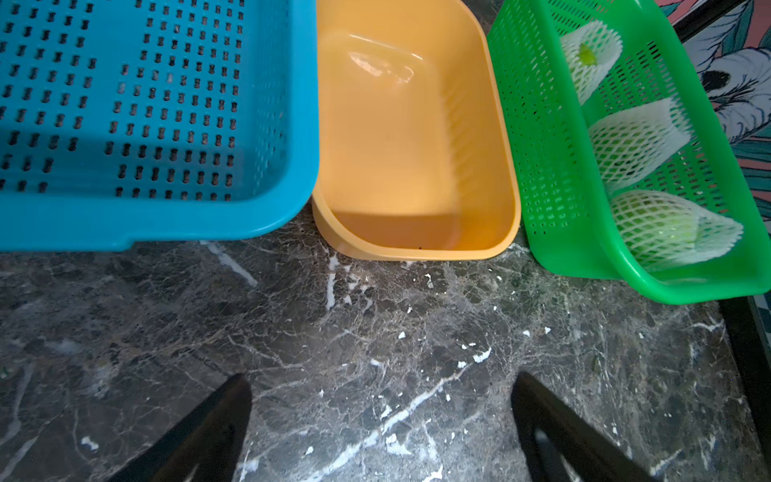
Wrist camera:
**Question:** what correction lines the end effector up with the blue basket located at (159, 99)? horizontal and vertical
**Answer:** The offset is 161 mm left and 81 mm up.

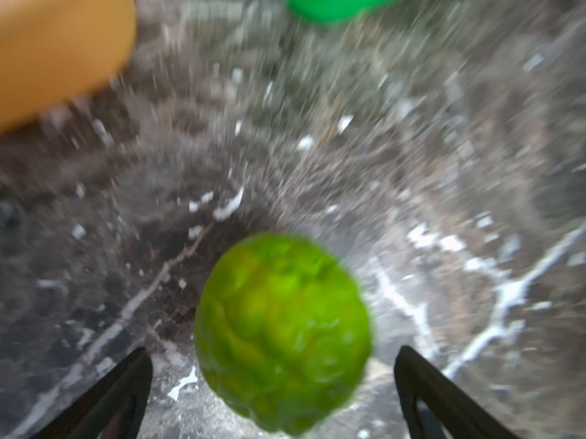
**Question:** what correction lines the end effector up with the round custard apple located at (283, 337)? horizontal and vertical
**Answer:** The offset is 4 mm right and 23 mm up.

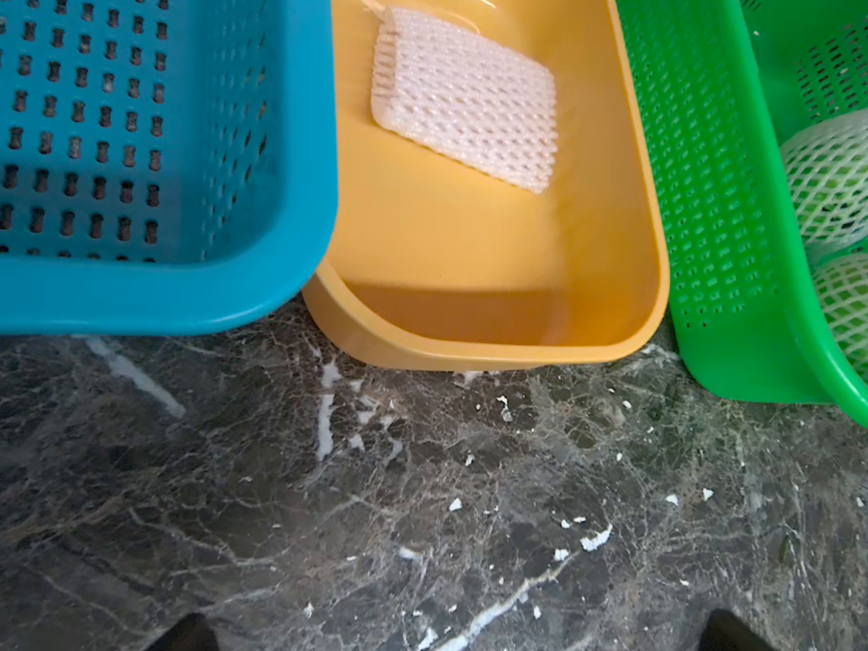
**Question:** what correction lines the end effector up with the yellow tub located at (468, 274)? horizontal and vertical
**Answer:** The offset is 8 mm right and 8 mm up.

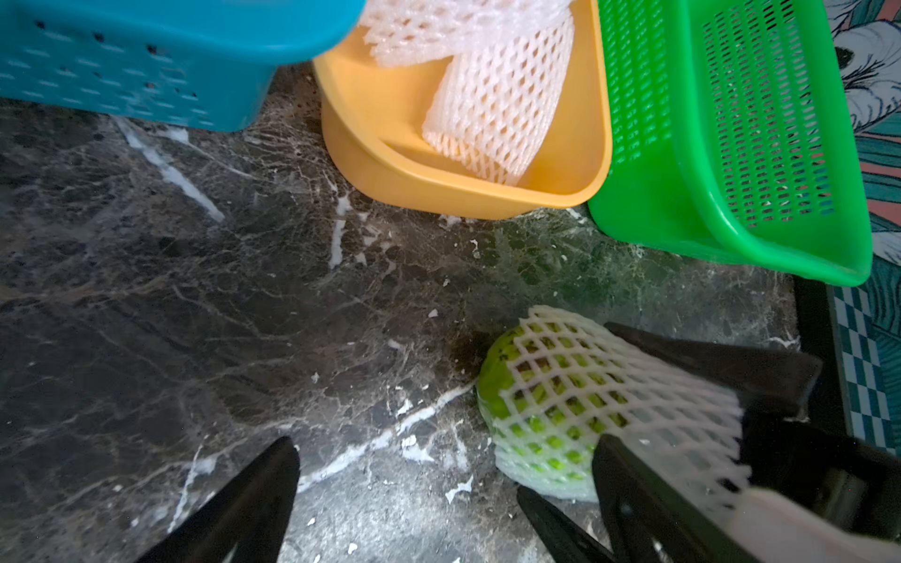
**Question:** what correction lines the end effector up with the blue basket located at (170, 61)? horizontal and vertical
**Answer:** The offset is 80 mm left and 98 mm up.

